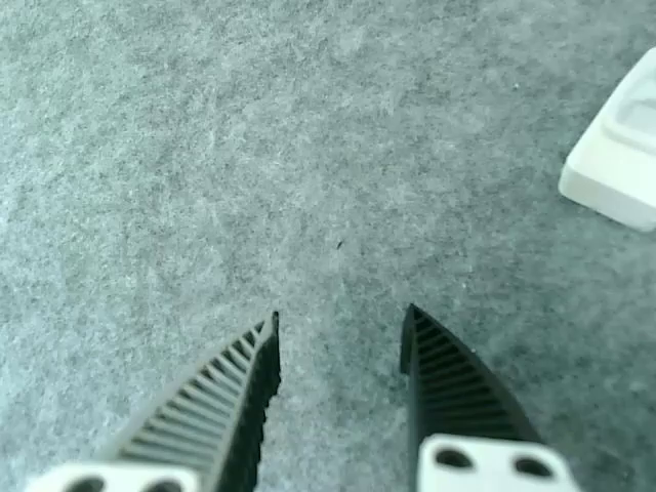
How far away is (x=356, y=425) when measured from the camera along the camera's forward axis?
0.164 metres

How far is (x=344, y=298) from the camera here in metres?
0.171

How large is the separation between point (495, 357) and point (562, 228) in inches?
1.96

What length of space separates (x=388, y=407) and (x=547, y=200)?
0.299ft

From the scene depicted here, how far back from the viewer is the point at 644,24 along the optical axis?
0.168 m

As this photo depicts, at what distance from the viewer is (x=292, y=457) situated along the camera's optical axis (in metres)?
0.165

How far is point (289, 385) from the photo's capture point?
17.0cm

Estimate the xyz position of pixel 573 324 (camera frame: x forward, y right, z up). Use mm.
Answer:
(155, 85, -27)

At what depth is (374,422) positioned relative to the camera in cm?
16.3

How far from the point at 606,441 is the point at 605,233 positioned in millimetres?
67

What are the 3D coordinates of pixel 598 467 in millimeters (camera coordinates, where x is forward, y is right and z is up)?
(147, 89, -72)

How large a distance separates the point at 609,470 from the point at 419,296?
7.9 centimetres

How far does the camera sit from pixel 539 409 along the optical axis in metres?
0.153

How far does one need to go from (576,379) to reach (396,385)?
0.058 meters

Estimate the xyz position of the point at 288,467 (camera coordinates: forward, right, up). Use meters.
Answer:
(0.165, -0.010, -0.080)

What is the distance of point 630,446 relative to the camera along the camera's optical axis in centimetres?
14.7

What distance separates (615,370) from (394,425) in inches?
2.91

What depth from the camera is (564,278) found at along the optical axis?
0.158 meters
